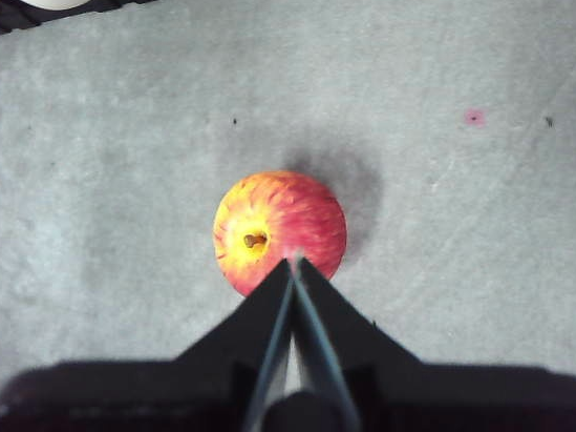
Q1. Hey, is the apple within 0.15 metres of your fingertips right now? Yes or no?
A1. yes

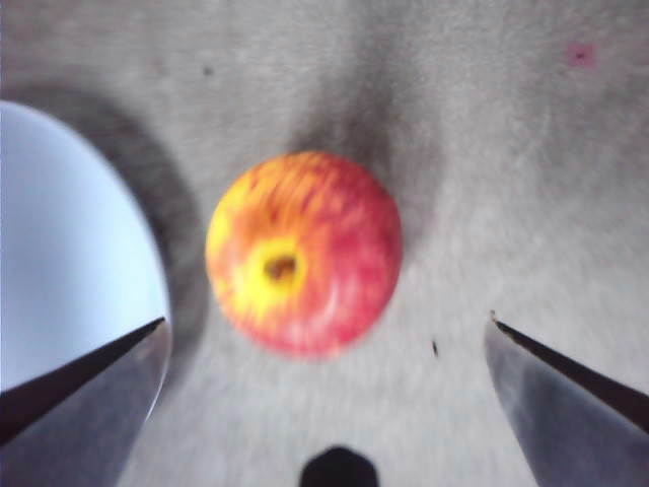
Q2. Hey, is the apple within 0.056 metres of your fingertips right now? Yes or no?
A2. yes

